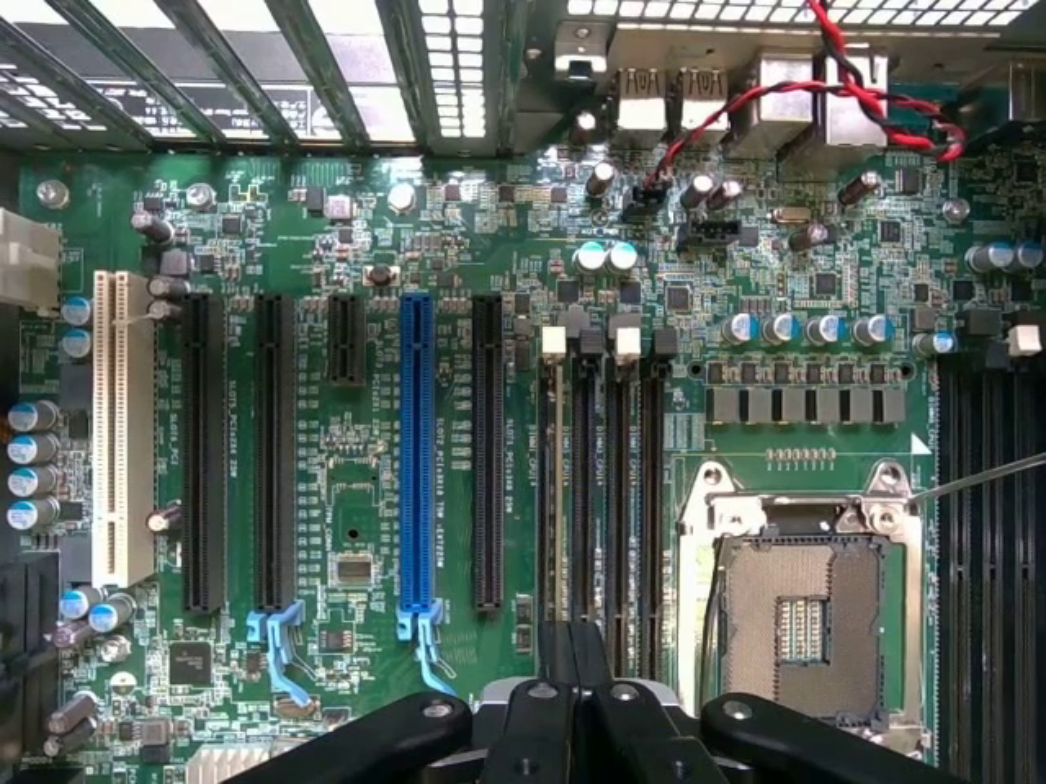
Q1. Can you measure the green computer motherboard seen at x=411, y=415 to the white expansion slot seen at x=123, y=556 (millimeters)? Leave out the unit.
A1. 86

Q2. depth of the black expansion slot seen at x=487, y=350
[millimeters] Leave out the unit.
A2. 185

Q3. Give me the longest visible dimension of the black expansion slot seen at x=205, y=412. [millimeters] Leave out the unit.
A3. 90

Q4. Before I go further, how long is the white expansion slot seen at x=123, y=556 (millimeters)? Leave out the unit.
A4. 86

